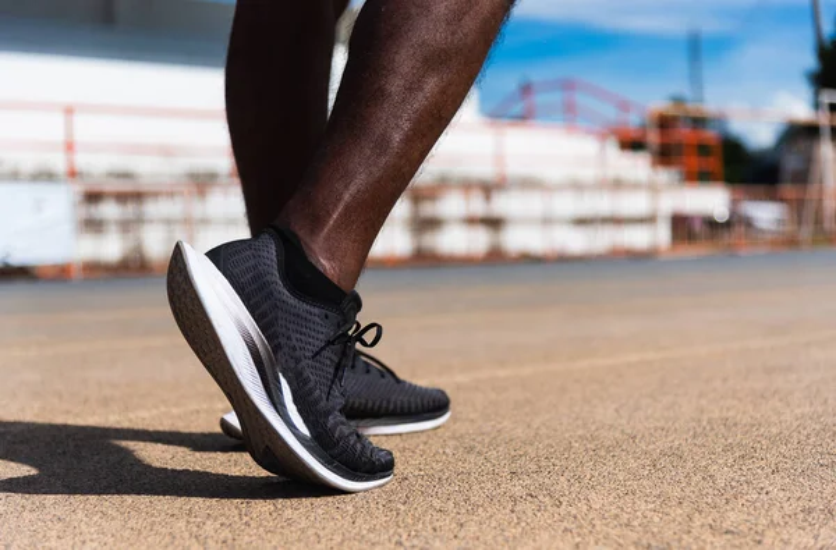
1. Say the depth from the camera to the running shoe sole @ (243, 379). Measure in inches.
Depth: 52.6 in.
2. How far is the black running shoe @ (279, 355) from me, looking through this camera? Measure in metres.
About 1.382 m.
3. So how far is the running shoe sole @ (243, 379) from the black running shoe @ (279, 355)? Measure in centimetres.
They're about 5.5 cm apart.
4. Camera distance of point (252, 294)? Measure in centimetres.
Roughly 138.2 cm.
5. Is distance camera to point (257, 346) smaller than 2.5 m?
yes
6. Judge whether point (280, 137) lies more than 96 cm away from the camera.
yes
